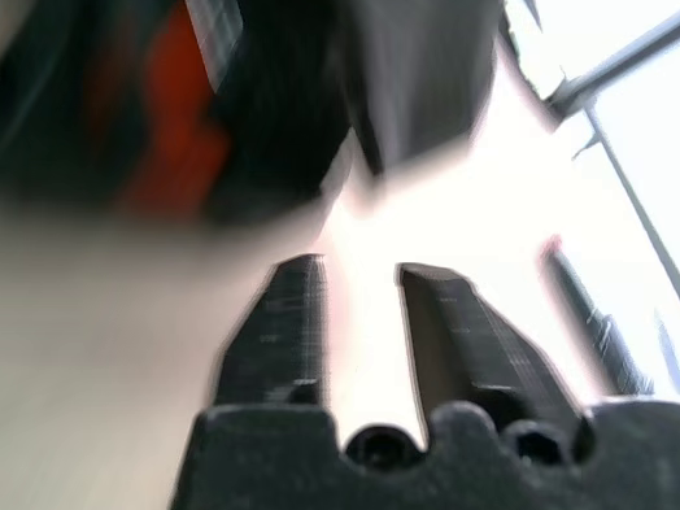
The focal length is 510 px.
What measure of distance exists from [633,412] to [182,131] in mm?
108

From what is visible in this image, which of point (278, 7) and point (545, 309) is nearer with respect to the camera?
point (278, 7)

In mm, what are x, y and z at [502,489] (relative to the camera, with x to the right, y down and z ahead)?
(17, 24, 53)

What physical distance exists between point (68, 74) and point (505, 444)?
10.5cm

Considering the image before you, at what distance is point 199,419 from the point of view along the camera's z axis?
62mm

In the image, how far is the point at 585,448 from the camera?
0.059 meters

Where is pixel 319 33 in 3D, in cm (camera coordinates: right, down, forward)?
(-0.5, -5.7, 13.1)

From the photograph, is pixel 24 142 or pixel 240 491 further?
pixel 24 142

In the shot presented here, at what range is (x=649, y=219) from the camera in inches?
32.16

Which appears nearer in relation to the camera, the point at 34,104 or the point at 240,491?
the point at 240,491

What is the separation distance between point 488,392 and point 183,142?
0.092 m

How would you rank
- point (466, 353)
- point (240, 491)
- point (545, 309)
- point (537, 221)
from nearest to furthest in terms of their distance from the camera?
1. point (240, 491)
2. point (466, 353)
3. point (545, 309)
4. point (537, 221)

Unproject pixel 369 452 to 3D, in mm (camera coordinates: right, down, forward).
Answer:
(4, 25, 64)

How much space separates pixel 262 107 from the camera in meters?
0.134

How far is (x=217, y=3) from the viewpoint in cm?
13.0

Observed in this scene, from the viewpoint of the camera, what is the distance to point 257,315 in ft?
0.278

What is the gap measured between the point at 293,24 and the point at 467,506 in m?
0.117

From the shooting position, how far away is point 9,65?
9.8cm

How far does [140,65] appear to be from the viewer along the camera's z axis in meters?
0.113

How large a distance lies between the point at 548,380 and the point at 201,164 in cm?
9.4

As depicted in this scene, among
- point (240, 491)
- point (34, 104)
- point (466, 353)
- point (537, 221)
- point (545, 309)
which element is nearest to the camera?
point (240, 491)

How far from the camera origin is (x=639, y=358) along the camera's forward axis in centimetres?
36.0
